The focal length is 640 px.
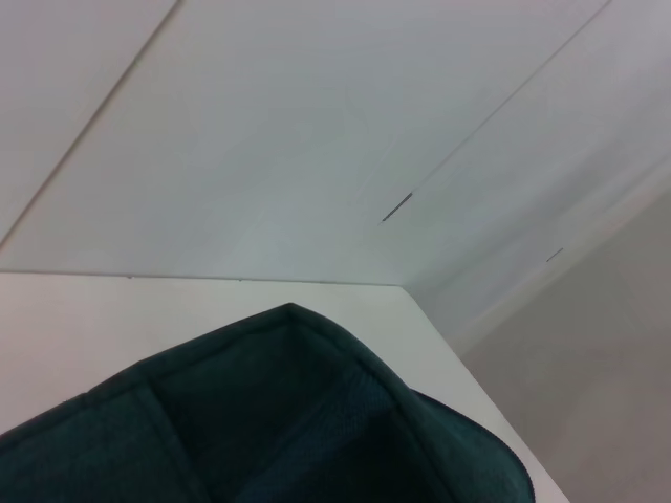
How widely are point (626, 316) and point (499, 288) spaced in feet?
1.443

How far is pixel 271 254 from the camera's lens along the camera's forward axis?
1.893 ft

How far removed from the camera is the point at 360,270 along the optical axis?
73.9 centimetres

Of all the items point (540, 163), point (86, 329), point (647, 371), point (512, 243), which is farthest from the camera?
point (647, 371)

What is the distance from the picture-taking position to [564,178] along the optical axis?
888 mm

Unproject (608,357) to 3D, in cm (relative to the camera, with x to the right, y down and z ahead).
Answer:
(65.6, 24.3, 151.2)

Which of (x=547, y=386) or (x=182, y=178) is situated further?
(x=547, y=386)

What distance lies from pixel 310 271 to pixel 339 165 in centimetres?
17.9

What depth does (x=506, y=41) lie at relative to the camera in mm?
501

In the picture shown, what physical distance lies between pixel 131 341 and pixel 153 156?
132 mm

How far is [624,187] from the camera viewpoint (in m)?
1.141

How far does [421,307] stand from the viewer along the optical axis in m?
1.046

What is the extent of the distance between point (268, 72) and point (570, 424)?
4.685 feet

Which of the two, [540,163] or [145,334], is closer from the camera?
[145,334]

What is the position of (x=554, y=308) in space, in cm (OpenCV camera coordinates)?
(55.0, 13.3, 157.1)

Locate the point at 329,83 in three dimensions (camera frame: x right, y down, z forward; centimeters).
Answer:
(0.1, -11.2, 41.8)

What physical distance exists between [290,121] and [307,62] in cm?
4.9

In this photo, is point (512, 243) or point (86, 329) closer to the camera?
point (86, 329)

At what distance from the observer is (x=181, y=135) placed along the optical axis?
381mm

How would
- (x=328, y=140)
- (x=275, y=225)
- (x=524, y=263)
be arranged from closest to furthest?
(x=328, y=140), (x=275, y=225), (x=524, y=263)

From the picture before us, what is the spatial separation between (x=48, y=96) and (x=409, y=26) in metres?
0.228

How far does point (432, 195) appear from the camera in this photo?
67.3 centimetres

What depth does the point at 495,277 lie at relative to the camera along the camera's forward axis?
1.149m
